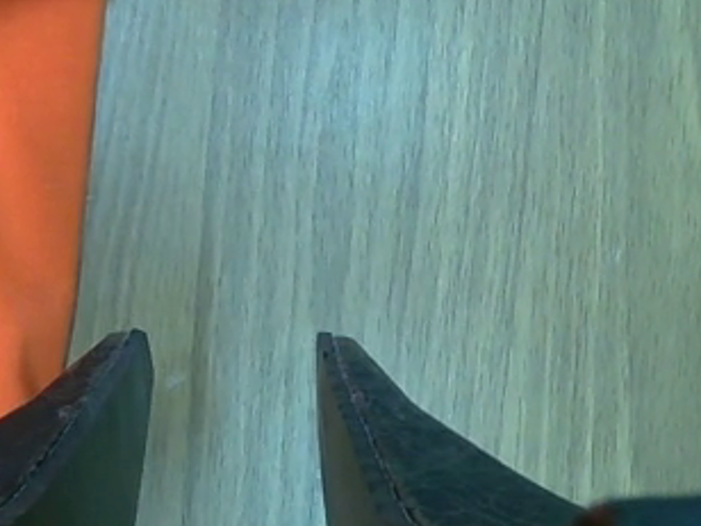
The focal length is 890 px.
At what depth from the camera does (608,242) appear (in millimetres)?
228

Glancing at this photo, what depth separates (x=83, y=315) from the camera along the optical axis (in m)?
0.20

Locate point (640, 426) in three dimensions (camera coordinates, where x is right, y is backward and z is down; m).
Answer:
(0.073, -0.233, 0.041)

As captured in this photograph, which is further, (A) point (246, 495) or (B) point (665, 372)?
(B) point (665, 372)

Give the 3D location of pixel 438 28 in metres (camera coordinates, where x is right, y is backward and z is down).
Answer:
(0.020, -0.214, -0.056)

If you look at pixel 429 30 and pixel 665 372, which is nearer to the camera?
pixel 429 30

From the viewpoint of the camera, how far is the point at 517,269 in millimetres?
222

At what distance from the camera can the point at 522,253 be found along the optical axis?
22.2 centimetres

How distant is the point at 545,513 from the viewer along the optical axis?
0.08 m

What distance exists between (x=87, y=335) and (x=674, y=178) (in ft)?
0.49

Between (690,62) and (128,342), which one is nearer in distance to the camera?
(128,342)

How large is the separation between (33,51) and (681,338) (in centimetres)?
17.2

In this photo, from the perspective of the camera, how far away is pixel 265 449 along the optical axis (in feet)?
0.68

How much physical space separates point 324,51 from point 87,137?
0.06 meters

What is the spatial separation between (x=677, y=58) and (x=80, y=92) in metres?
0.15

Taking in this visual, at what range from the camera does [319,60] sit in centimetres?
20.7

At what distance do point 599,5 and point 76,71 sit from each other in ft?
0.42

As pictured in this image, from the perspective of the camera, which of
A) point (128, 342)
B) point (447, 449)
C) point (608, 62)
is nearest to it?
point (447, 449)

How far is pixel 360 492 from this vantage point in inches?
3.53

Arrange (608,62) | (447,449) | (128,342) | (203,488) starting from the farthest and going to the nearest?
(608,62) → (203,488) → (128,342) → (447,449)

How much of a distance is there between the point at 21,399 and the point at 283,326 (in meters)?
0.06

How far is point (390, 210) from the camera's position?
0.21 metres

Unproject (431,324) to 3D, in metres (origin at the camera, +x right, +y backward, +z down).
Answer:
(0.019, -0.217, 0.015)
